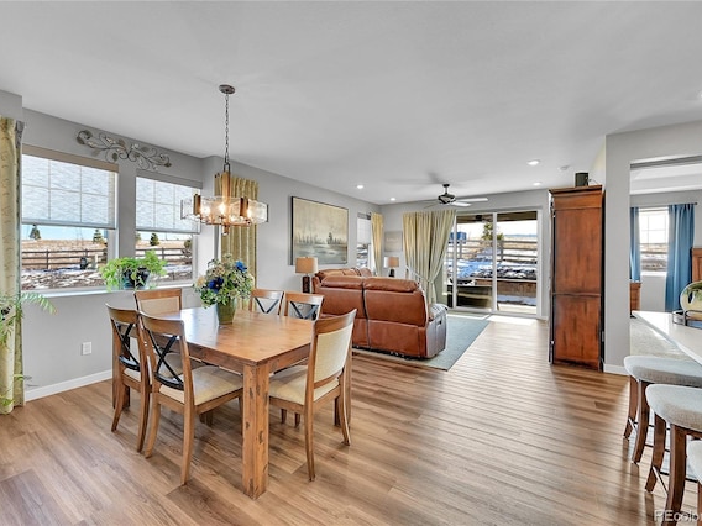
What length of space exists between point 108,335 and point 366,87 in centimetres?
357

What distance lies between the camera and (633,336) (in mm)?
5653

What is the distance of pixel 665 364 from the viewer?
209cm

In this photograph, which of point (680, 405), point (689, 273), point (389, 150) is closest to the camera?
point (680, 405)

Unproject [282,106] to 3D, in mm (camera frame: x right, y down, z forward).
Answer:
(-629, -1419, 2955)

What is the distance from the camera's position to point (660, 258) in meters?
7.22

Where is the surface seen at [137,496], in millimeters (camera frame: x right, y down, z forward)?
(-1166, 1277, 1746)

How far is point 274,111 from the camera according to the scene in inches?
120

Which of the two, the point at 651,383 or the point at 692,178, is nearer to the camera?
the point at 651,383

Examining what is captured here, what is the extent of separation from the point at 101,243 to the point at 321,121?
2809mm

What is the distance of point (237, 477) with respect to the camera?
194cm

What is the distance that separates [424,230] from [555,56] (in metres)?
6.01

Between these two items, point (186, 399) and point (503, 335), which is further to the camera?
point (503, 335)

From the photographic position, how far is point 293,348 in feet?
6.46

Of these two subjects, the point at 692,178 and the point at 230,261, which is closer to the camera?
the point at 230,261

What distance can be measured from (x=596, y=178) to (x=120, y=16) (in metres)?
5.41

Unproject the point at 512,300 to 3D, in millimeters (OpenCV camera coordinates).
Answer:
(3620, 848, 7561)

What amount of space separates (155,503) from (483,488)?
71.1 inches

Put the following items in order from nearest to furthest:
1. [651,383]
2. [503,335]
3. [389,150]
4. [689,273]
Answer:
1. [651,383]
2. [389,150]
3. [503,335]
4. [689,273]

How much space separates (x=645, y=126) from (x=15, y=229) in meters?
6.06

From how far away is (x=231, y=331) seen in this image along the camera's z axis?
7.74ft

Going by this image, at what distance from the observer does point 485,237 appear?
778cm

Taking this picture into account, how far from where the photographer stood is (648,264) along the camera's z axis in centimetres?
733
